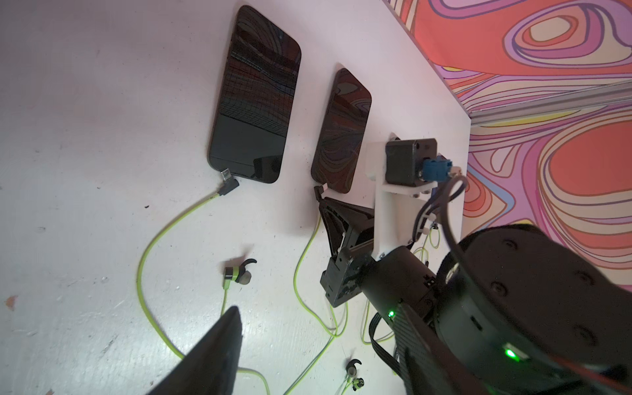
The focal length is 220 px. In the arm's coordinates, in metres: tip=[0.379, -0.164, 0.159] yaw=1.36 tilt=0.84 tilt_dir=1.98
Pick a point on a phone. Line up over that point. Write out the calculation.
Phone: pixel (247, 147)
Going straight down, the gripper lands at: (211, 251)
Gap right in the image ≈ 0.031 m
Gap up in the image ≈ 0.089 m
Image right, in the arm's axes = (cos(yaw), sin(yaw)) = (cos(1.36), sin(1.36)) = (0.209, 0.978)
Image up, in the arm's axes = (-sin(yaw), cos(yaw)) = (-0.978, 0.209)
Move = gap right × image right + gap up × image up = 0.031 × (0.209, 0.978) + 0.089 × (-0.978, 0.209) = (-0.081, 0.049) m
Goal = tip + move = (0.379, -0.164) + (-0.081, 0.049) = (0.298, -0.115) m
Length of the move = √((-0.081)² + 0.049²) = 0.095 m
Already lined up (within 0.02 m)? 0.095 ≥ 0.02, so no
